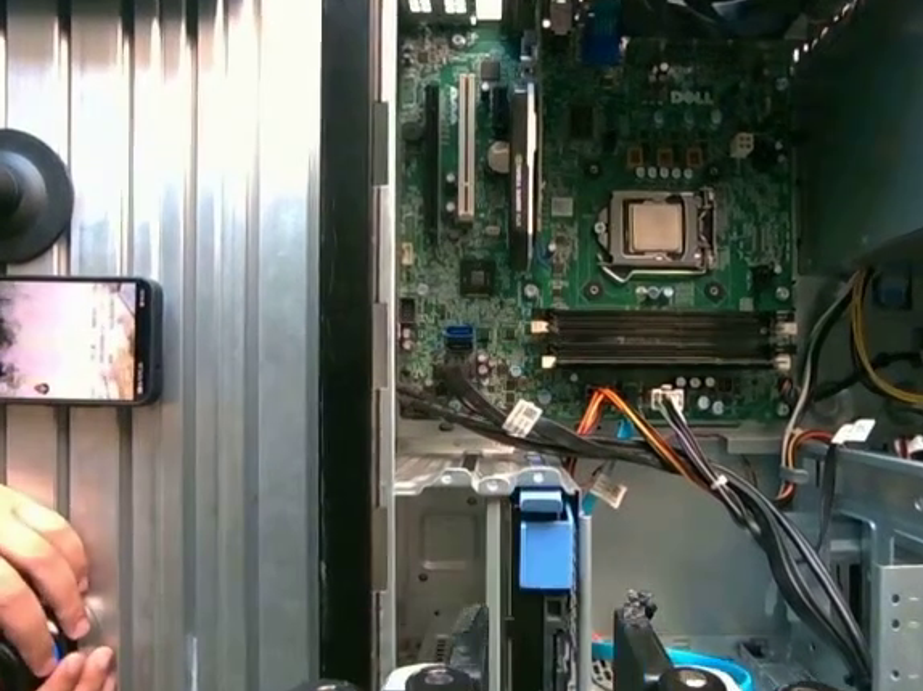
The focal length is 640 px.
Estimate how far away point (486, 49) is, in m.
0.39
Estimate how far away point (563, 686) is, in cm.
25.4
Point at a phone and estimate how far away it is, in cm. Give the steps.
Position in the image: (81, 336)
Edge pixels: (81, 277), (81, 404)
Size in pixels = 404 - 277 = 127 px
Physical size ≈ 7.8 cm
Depth = focal length * physical size / size in pixels = 640 * 7.8 / 127 = 39.3 cm
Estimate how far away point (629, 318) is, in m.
0.38
